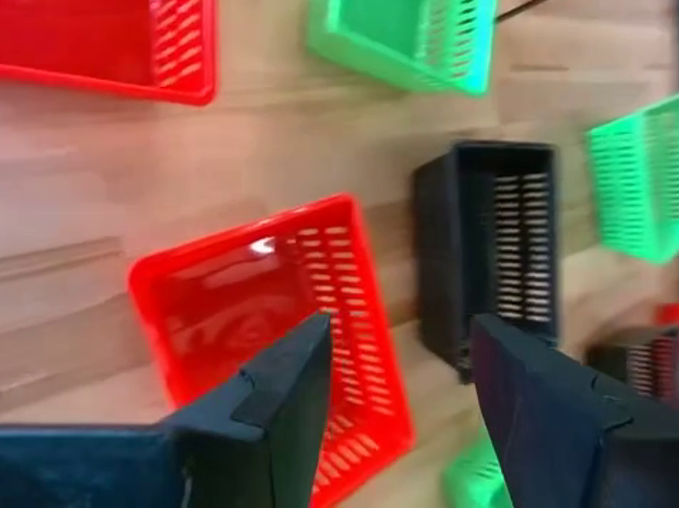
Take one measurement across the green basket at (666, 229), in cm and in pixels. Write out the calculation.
True span ~ 15.0 cm
Opposite edges: (639, 110), (661, 262)
Span in the image = sqrt((661 - 639)**2 + (262 - 110)**2) = 154 px
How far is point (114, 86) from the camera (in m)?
0.176
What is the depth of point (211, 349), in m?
0.254
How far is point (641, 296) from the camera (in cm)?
53.9
